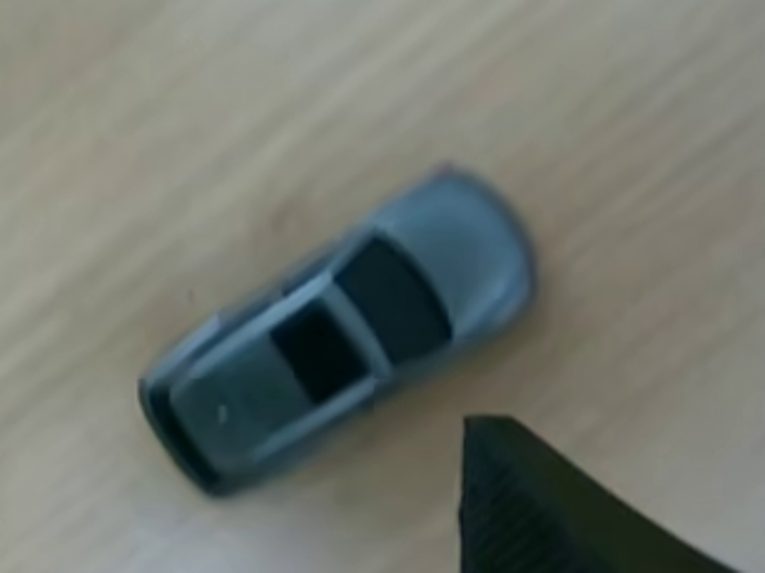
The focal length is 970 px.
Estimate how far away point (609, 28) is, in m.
0.16
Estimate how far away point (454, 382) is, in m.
0.16
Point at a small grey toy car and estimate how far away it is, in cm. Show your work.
Position in the image: (429, 277)
Edge pixels: (163, 442), (517, 220)
Size in pixels = √((517 − 163)² + (442 − 220)²) = 418 px
Actual size ≈ 6.5 cm
Distance from the camera = focal length × actual size / size in pixels = 970 × 6.5 / 418 = 15.1 cm
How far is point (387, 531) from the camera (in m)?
0.16
